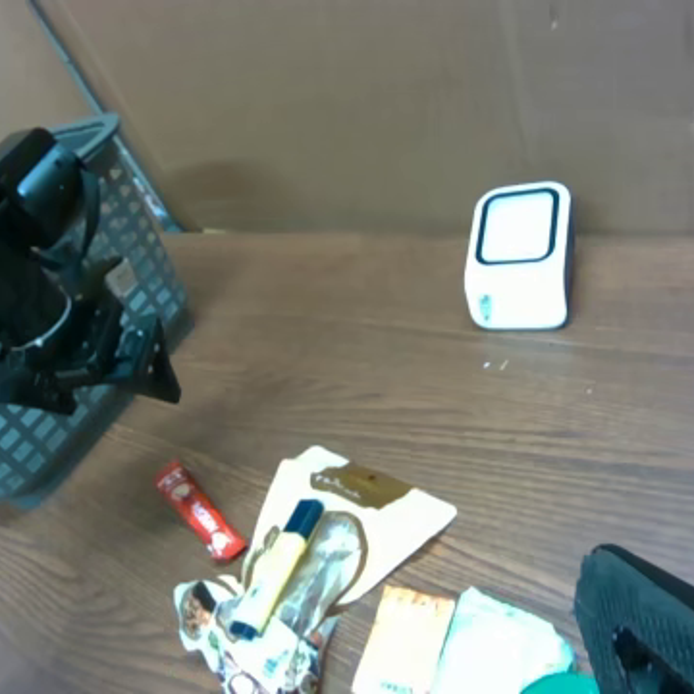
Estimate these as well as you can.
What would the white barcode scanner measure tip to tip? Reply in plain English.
The object referred to as the white barcode scanner is roughly 13.8 cm long.
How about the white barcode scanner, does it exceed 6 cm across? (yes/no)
Yes
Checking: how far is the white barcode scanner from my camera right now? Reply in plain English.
Judging by eye, the white barcode scanner is 56.4 cm from the camera.
